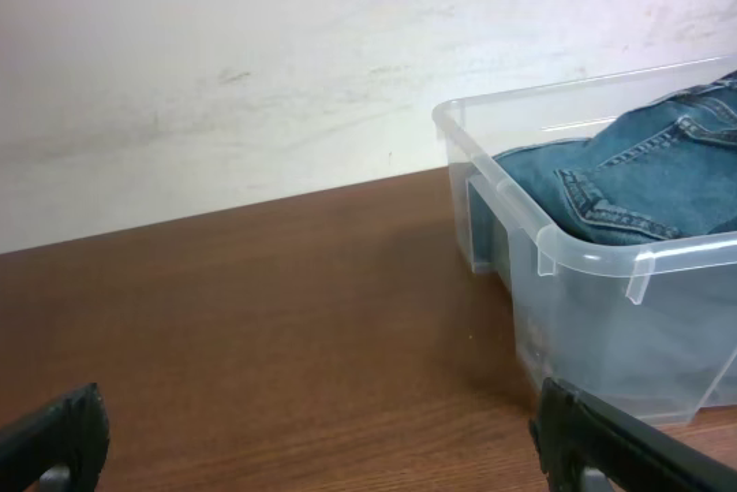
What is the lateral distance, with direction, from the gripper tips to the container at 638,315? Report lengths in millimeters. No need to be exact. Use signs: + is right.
+149

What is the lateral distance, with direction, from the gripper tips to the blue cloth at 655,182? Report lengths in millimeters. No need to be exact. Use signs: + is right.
+219

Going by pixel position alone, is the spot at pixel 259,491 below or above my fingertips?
below

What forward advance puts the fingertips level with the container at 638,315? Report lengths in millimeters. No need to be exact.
102

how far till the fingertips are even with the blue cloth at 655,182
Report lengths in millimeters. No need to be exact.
209

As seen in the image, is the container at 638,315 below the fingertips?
no

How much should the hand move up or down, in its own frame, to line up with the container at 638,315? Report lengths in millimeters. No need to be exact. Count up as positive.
-48

